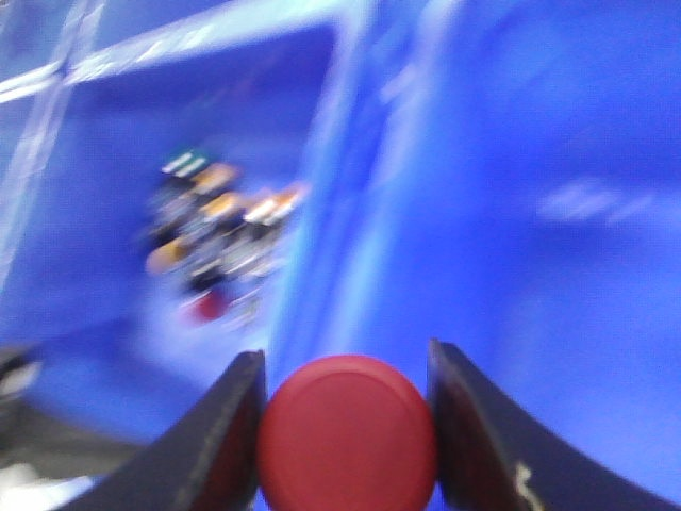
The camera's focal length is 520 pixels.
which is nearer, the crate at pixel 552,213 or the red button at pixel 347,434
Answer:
The red button, I think.
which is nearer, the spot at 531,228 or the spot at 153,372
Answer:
The spot at 531,228, I think.
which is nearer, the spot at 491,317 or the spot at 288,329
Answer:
The spot at 288,329, I think.
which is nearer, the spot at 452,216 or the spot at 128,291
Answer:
The spot at 452,216, I think.
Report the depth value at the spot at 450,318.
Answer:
Around 30.7cm.
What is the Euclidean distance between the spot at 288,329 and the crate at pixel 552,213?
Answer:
Roughly 20.0cm.
